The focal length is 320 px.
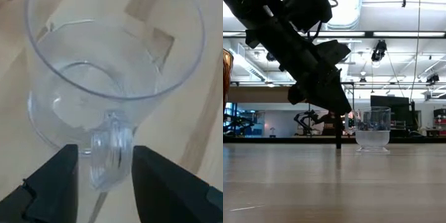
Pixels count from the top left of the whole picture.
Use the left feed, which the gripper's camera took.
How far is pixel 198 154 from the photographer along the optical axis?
0.669 ft

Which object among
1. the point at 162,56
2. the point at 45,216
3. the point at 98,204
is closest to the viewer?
the point at 45,216

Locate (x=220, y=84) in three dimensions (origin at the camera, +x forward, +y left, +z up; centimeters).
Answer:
(22.9, -7.4, 1.9)

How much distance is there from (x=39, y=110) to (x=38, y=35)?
0.174ft

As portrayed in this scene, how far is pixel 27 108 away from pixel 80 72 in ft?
0.13

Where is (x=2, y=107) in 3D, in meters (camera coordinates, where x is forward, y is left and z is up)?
(0.184, 0.065, 0.002)

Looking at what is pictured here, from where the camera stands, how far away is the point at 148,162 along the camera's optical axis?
92 mm

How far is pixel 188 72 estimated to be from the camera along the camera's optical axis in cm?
22.1

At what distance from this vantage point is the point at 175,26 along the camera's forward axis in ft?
0.79

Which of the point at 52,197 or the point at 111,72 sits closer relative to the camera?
the point at 52,197

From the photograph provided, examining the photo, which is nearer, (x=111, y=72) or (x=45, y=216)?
(x=45, y=216)

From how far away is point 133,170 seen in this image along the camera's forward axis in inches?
4.30

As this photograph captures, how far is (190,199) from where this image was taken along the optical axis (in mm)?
70

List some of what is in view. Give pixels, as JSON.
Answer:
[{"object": "small clear cup", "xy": [115, 50]}]

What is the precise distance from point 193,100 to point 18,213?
176mm

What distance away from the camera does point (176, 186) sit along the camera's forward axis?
7.6 cm

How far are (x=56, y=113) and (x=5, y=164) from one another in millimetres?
40

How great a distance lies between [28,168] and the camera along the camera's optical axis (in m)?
0.17
